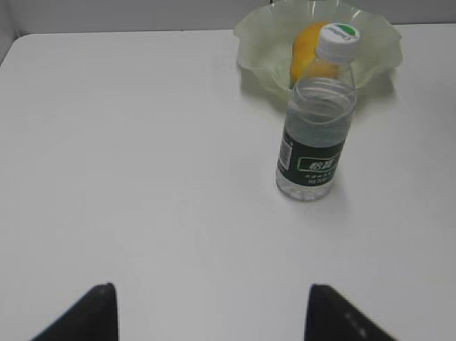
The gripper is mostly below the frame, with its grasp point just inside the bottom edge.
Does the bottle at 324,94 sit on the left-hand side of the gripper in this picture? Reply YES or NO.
NO
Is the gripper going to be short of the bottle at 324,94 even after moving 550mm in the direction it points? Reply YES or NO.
NO
